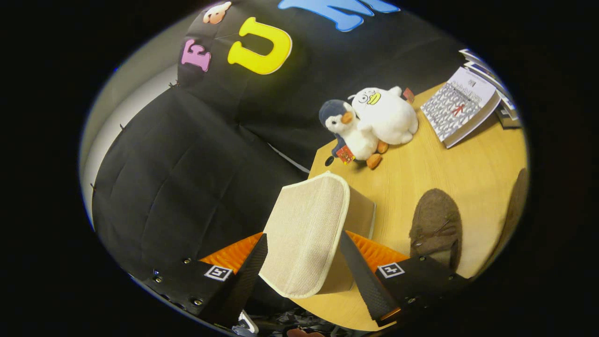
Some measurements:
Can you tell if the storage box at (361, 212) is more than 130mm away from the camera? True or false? true
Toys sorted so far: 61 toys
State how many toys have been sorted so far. 61 toys
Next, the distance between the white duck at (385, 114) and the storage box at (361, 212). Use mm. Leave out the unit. 272
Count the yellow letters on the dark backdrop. One
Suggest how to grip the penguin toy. Gently, around its soft body
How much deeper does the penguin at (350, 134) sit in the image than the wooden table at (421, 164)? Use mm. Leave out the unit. 106
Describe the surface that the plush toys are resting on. They are on a light wooden table.
